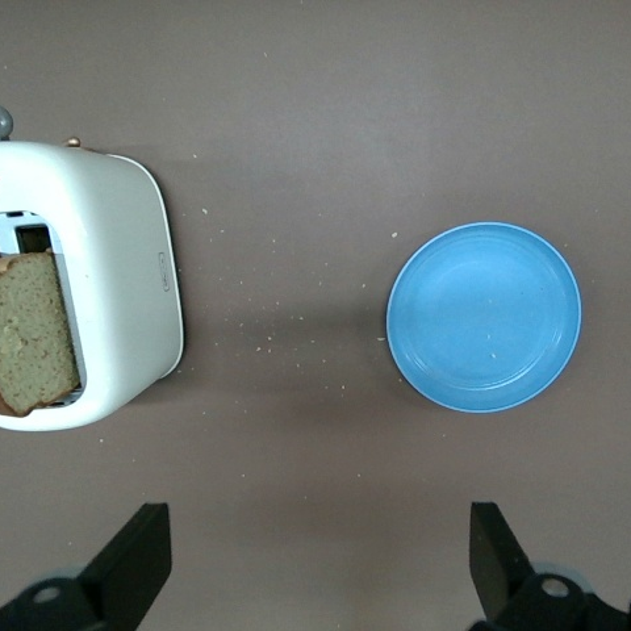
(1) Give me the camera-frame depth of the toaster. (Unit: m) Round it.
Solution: 0.36 m
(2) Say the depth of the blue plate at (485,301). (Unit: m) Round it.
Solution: 0.53 m
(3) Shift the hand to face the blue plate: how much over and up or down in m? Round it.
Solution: 0.15 m right, 0.05 m up
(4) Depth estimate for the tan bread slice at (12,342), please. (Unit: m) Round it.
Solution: 0.34 m
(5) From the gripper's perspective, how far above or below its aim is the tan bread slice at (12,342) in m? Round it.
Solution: 0.03 m up
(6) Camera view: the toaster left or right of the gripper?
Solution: left
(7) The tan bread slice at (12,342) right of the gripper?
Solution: nope
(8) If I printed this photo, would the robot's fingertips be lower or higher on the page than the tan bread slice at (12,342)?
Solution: lower
